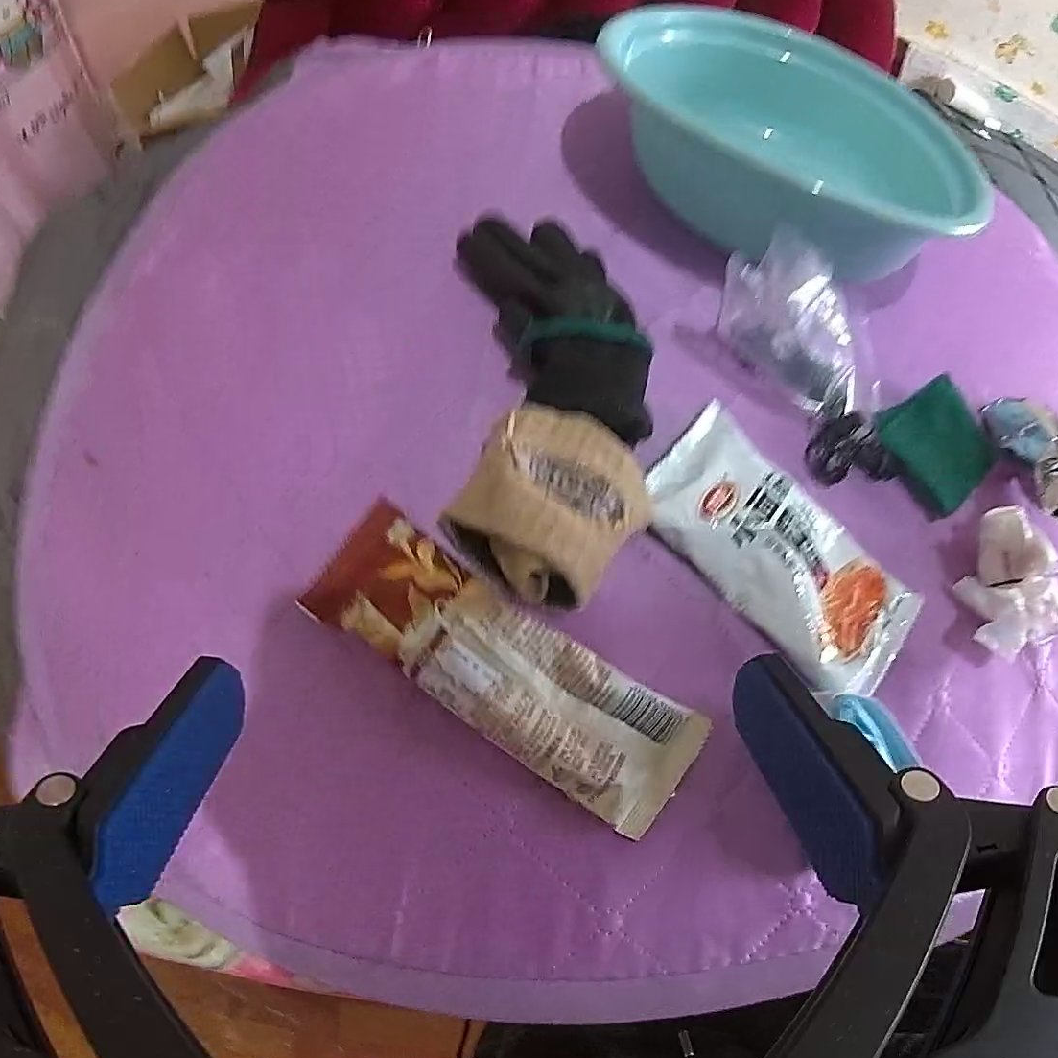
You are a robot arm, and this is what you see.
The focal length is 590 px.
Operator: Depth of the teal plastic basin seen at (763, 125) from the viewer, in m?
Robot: 0.367 meters
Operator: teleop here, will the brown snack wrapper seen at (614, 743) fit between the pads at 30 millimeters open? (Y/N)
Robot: N
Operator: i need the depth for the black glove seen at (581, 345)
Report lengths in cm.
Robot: 23.7 centimeters
